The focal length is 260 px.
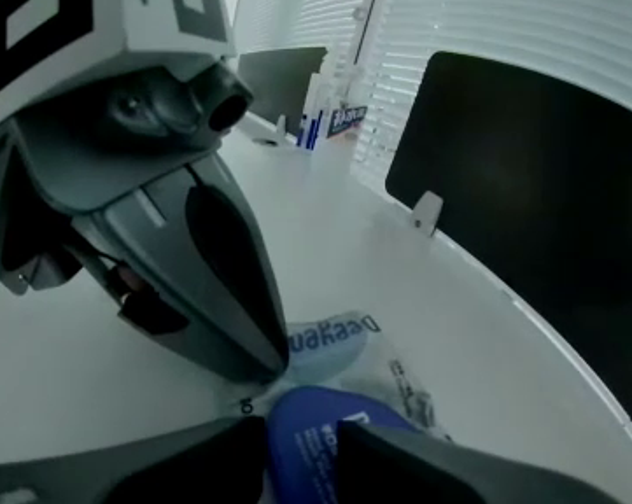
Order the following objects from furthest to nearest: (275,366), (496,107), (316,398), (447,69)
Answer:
(447,69)
(496,107)
(275,366)
(316,398)

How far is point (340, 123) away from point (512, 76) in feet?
0.821

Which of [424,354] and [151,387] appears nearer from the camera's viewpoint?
[151,387]

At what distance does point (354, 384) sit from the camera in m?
0.123

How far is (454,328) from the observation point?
217 mm

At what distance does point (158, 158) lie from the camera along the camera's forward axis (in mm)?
97

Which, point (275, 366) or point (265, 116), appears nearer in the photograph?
point (275, 366)

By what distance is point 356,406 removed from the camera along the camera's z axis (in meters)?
0.101

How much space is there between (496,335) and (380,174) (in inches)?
13.21

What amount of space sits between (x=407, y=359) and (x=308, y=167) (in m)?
0.417

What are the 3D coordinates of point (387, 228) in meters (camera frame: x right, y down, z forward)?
(0.096, -0.033, 0.352)

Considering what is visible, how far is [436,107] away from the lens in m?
0.336

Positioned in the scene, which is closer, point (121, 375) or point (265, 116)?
point (121, 375)

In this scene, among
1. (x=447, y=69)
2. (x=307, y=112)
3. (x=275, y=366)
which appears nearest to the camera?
(x=275, y=366)

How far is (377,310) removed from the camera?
0.210 meters

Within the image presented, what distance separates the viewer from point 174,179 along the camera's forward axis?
0.336 ft

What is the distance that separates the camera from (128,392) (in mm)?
105

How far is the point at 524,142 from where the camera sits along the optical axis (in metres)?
0.246

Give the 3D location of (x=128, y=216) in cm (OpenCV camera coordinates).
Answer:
(-6.3, -1.4, 7.9)

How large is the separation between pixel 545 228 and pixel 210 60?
322 millimetres

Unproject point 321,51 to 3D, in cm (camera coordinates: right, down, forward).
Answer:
(1.7, -46.9, 55.2)

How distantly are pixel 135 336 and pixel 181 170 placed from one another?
0.335ft

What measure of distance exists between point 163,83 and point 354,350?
0.155m
